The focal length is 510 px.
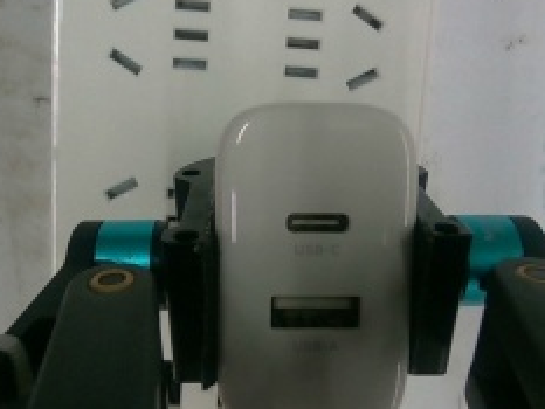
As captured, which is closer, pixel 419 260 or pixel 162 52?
pixel 419 260

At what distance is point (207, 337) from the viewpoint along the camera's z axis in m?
0.08

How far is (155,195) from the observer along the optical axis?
0.384ft

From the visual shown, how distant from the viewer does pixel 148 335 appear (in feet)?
0.20

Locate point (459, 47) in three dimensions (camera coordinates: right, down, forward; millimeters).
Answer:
(54, -45, 150)

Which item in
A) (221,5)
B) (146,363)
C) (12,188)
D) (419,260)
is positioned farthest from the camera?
(12,188)

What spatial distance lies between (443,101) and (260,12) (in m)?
0.07

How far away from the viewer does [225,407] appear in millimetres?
87

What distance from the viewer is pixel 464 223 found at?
82 millimetres

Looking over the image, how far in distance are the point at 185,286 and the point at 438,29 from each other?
0.365 feet

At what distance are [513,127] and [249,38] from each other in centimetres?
8.7

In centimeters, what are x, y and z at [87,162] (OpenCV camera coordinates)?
(-4.2, -1.0, 11.5)

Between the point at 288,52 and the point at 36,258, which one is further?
the point at 36,258

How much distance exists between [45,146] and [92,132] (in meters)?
0.04

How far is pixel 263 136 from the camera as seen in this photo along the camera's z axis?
0.08m

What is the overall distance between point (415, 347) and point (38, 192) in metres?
0.11

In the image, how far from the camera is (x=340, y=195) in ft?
0.27

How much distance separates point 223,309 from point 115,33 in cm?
6.8

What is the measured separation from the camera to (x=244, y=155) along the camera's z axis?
0.273 ft

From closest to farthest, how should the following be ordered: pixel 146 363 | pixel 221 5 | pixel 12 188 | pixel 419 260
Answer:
pixel 146 363 → pixel 419 260 → pixel 221 5 → pixel 12 188

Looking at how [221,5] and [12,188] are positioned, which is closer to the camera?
[221,5]

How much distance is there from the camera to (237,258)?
0.08 meters

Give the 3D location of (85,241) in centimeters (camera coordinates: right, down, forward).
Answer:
(-2.9, 0.6, 7.7)
